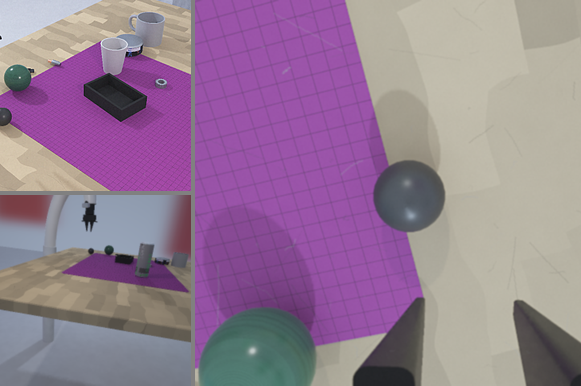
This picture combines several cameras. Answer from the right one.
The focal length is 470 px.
> how far away is the ball at (x=409, y=195) from the camera in this shot
It's 0.24 m away.
> Can you tell if the spot at pixel (x=344, y=212) is closer to the camera than the spot at pixel (x=480, y=1)? True or false?
False.
> How far back from the lens is the spot at pixel (x=347, y=93)?
I'd say 0.27 m.
> Tell me the distance from the viewpoint to the spot at pixel (x=374, y=240).
Looks like 0.29 m.
> How far into the scene is the spot at pixel (x=552, y=313), counting from the camera?
0.28 m.
> For this image, determine the depth of the spot at pixel (x=202, y=20).
I'd estimate 0.27 m.
> How far from the camera would you say the spot at pixel (x=383, y=220) is?
Estimated at 0.25 m.
> In the actual world, the ball at (x=409, y=195) is how far from the spot at pixel (x=552, y=313)?
Estimated: 0.13 m.
